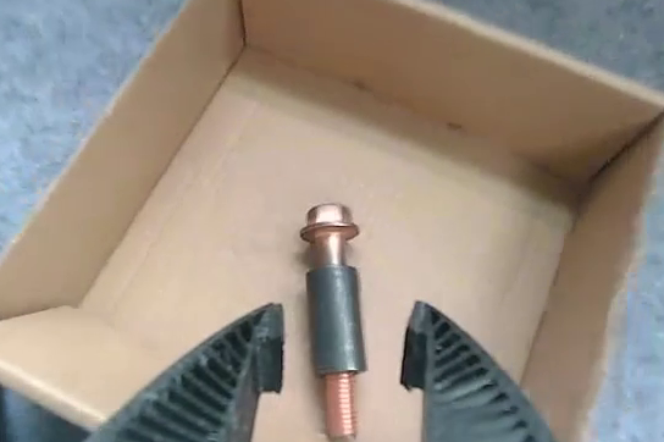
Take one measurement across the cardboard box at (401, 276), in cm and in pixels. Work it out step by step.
True span ~ 15.4 cm
Opposite edges: (80, 147), (602, 357)
Apparent span = sqrt((602 - 80)**2 + (357 - 147)**2) = 563 px
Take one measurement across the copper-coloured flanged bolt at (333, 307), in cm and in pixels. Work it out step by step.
True span ~ 7.4 cm
Opposite edges: (328, 204), (340, 437)
Apparent span = sqrt((340 - 328)**2 + (437 - 204)**2) = 233 px
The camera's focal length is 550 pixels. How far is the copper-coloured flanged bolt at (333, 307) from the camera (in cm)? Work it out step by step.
Distance from the camera = focal length * true span / apparent span = 550 * 7.4 / 233 = 17.5 cm
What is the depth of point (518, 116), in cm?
19.9
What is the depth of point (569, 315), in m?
0.173
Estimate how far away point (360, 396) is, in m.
0.183
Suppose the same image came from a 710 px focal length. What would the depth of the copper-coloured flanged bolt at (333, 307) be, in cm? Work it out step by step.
Distance from the camera = focal length * true span / apparent span = 710 * 7.4 / 233 = 22.5 cm
